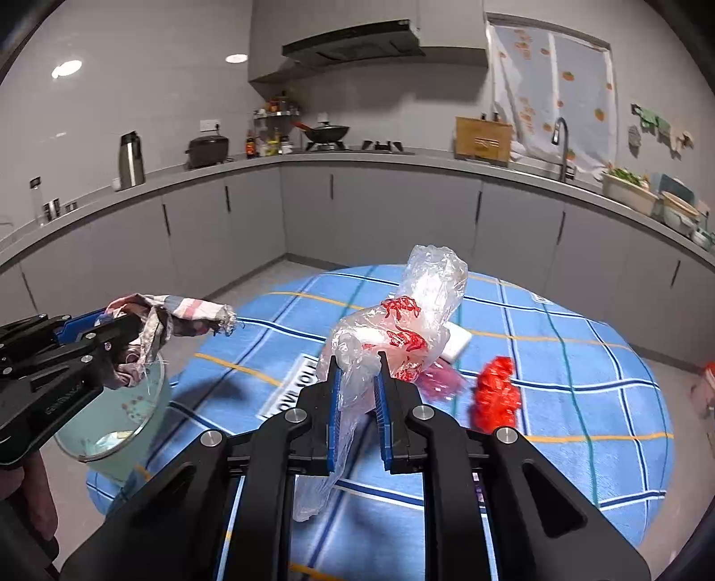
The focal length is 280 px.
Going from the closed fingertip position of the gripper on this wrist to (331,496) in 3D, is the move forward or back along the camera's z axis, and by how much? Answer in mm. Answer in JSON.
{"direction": "forward", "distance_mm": 40}

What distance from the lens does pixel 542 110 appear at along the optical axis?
47.12 inches

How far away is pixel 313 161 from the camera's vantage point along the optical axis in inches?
59.76

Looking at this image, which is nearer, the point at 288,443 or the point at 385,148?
the point at 288,443

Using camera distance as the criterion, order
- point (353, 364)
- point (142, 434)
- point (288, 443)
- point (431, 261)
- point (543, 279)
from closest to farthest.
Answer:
point (288, 443)
point (353, 364)
point (431, 261)
point (142, 434)
point (543, 279)

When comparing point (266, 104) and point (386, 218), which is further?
point (266, 104)

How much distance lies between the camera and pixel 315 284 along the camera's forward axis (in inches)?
17.24

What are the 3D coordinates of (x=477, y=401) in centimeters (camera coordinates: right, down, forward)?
(11.6, 10.2, 22.7)

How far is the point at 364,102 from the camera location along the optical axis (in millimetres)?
1703

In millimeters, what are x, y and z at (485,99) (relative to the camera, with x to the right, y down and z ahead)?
(851, -1251, 1314)

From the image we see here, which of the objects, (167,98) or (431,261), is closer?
(431,261)

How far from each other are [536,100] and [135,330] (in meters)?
2.147

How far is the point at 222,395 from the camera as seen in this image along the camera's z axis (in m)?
0.241

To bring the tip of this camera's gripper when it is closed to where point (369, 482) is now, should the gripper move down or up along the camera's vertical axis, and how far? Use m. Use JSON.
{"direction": "down", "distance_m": 0.113}

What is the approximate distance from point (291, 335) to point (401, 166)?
122.6cm

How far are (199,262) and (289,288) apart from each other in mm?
1179

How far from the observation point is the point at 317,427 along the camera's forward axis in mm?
75

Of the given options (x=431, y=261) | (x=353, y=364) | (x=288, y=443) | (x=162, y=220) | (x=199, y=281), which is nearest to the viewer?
(x=288, y=443)

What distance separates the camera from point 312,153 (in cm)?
150.0

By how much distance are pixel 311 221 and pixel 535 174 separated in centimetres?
151.3

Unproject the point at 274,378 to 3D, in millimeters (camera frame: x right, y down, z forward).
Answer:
(-83, 89, 272)

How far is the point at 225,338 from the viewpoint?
323 mm

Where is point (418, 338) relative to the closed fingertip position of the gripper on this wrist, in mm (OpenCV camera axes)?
(31, -14, 5)

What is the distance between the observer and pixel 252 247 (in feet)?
5.462

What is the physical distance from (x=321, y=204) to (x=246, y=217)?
47.2 centimetres

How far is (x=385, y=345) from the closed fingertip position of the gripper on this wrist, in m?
0.018

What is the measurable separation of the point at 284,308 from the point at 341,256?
1390mm
